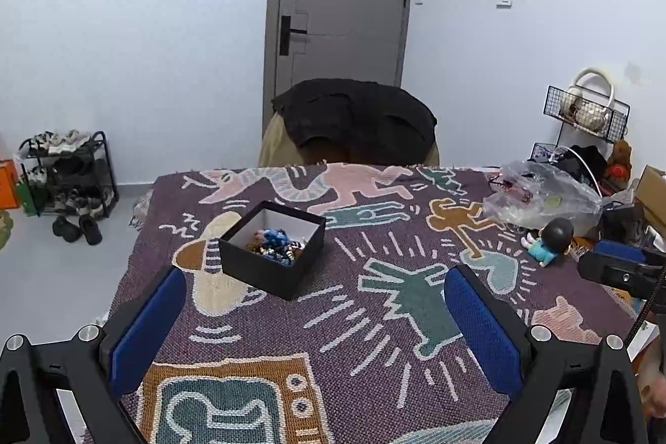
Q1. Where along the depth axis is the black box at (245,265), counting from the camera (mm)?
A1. 372 mm

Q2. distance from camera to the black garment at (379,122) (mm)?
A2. 871 mm

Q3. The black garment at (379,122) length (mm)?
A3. 491 mm

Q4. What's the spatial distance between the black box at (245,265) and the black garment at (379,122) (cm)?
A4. 62.9 cm

